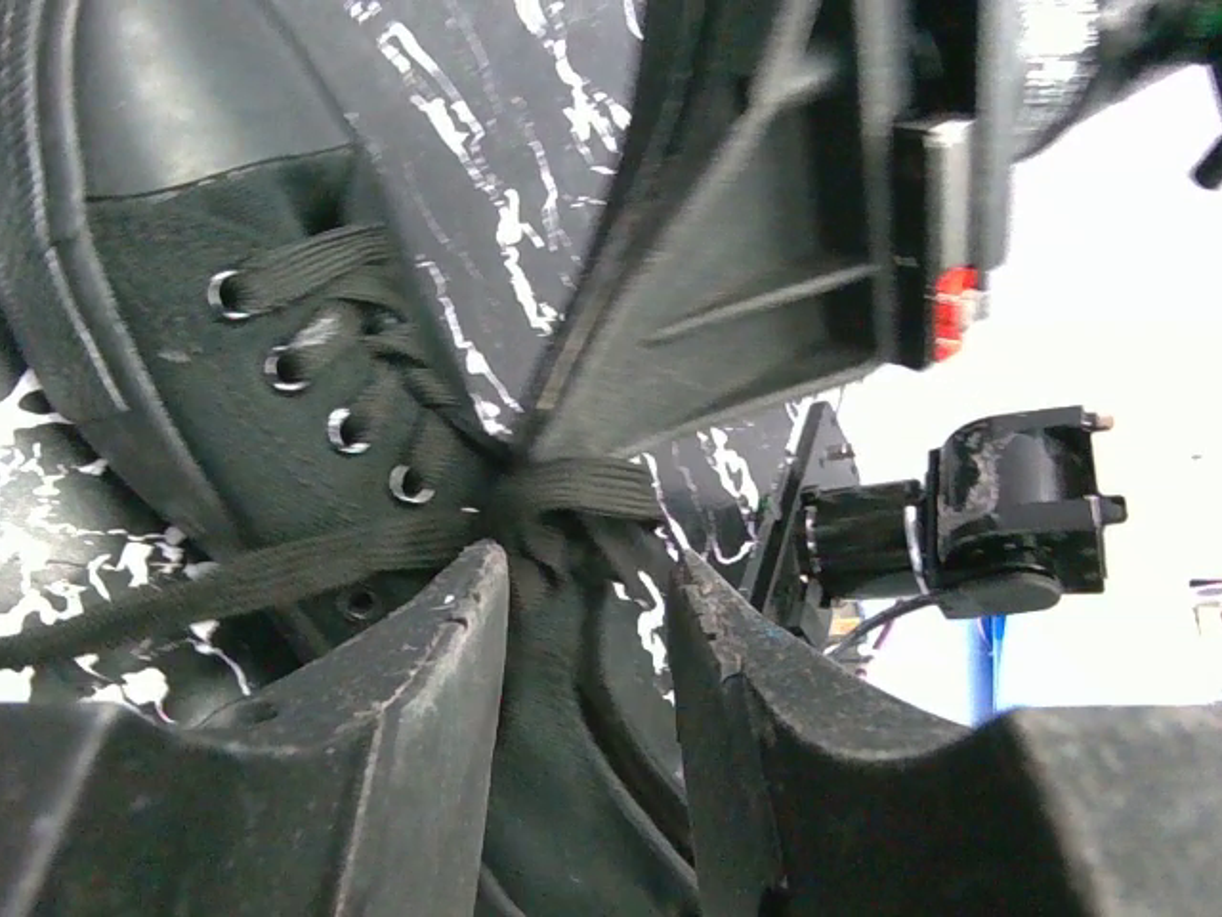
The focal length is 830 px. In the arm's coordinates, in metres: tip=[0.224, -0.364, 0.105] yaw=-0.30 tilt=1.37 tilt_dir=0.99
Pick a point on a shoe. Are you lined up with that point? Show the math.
Shoe: pixel (184, 134)
Going straight down, the gripper lands at: (299, 610)
Error right in the image ≈ -0.068 m
Error up in the image ≈ 0.067 m
Image right, in the arm's axes = (cos(yaw), sin(yaw)) = (cos(-0.30), sin(-0.30)) = (0.955, -0.296)
Image up, in the arm's axes = (-sin(yaw), cos(yaw)) = (0.296, 0.955)
Move = error right · image right + error up · image up = -0.068 · (0.955, -0.296) + 0.067 · (0.296, 0.955) = (-0.045, 0.084) m
New position = tip + move = (0.224, -0.364) + (-0.045, 0.084) = (0.179, -0.280) m
Length of the move = √((-0.045)² + 0.084²) = 0.095 m
Lined up (within 0.02 m)? 0.095 ≥ 0.02, so no
